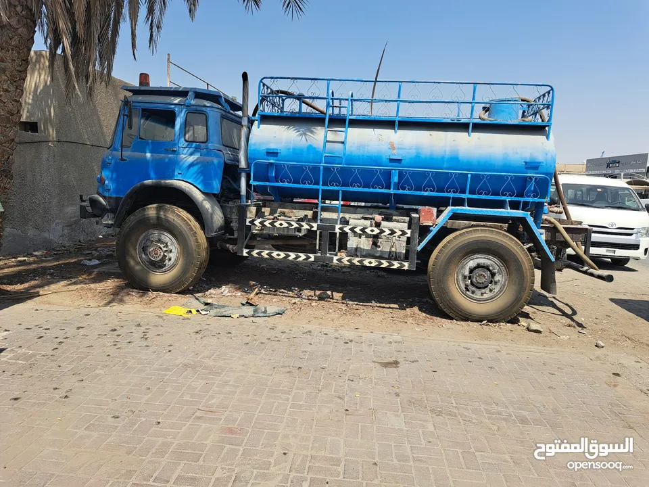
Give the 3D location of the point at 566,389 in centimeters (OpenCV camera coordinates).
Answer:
(233, 141, 403)

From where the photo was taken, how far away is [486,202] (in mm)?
6047

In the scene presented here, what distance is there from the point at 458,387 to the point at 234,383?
2.10 m

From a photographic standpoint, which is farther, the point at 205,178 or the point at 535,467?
the point at 205,178

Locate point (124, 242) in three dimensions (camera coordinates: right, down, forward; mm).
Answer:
(-3054, -16, 6414)

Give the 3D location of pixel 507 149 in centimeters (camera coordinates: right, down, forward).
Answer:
(247, -126, 566)

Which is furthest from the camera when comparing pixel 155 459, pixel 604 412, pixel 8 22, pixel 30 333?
pixel 8 22

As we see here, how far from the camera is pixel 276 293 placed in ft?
22.4

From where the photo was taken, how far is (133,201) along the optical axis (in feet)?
21.3

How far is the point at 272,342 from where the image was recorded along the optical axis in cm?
487

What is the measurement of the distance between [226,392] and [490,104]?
501 cm

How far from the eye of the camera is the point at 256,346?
15.5ft

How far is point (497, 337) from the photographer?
538 cm

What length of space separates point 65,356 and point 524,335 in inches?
212

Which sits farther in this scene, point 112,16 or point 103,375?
point 112,16

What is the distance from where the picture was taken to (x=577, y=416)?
141 inches

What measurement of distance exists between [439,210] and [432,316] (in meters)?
1.57

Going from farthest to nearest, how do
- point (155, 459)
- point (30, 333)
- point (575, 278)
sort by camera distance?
point (575, 278), point (30, 333), point (155, 459)

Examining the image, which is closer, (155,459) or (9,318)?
(155,459)

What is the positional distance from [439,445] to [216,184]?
15.5ft

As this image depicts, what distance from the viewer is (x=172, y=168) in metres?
6.36

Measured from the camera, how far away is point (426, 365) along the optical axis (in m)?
4.43

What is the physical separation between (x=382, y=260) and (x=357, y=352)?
1.64 metres
